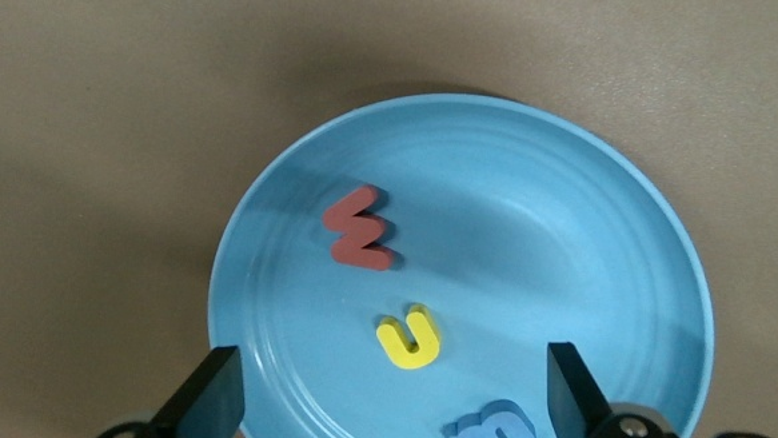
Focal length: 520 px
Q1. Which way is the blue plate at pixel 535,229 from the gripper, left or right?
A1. Should be right.

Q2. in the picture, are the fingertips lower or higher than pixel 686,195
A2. The fingertips are lower in the picture.

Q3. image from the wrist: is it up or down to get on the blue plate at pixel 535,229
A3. Direction: up.

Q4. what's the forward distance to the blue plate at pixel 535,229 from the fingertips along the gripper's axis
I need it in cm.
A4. About 4.8 centimeters.

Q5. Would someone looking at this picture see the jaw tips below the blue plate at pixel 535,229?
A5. Yes.

